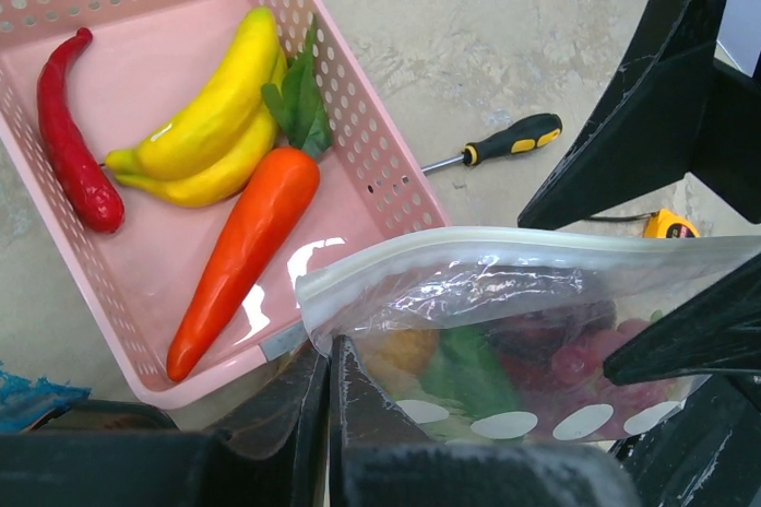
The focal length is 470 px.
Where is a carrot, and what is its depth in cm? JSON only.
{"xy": [241, 246], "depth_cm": 31.2}
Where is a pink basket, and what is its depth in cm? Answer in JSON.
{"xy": [383, 191], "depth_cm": 35.2}
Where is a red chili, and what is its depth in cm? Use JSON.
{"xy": [74, 136], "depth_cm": 31.0}
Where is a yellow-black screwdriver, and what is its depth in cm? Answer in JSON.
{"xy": [504, 141], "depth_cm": 41.5}
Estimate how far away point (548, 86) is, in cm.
47.5
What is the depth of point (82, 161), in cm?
30.6
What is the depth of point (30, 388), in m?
0.212
